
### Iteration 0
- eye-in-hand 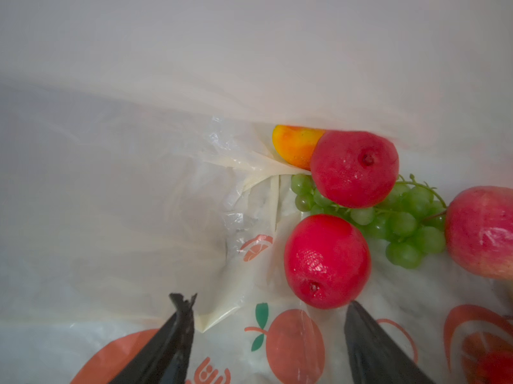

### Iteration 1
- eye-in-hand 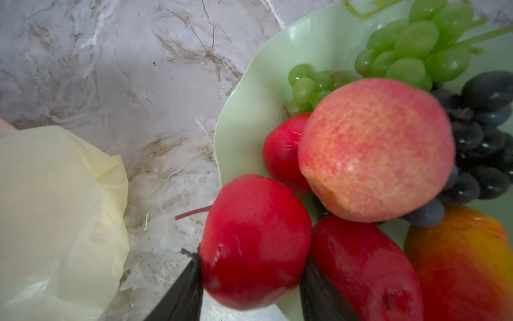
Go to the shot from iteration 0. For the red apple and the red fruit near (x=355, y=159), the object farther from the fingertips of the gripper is the red apple.
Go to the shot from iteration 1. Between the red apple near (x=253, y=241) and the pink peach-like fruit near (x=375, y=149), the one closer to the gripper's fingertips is the red apple.
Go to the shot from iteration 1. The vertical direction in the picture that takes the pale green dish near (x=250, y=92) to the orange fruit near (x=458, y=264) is down.
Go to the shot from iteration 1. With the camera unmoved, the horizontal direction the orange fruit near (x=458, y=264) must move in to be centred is left.
